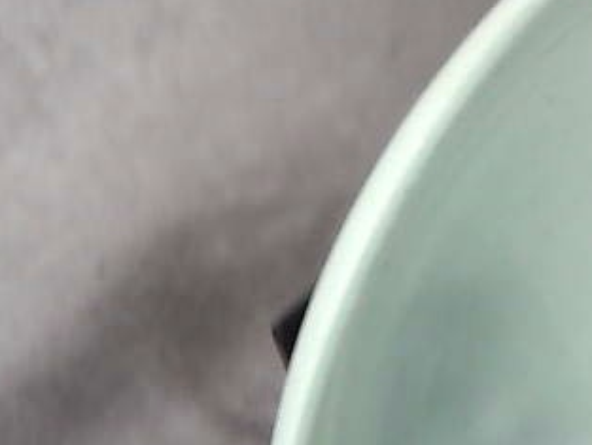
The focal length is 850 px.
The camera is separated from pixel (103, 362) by 0.495m.
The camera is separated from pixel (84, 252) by 0.538m.
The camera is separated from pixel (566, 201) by 0.140m.
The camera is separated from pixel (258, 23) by 0.615m.
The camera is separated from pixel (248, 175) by 0.549m.
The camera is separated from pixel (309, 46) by 0.596m.
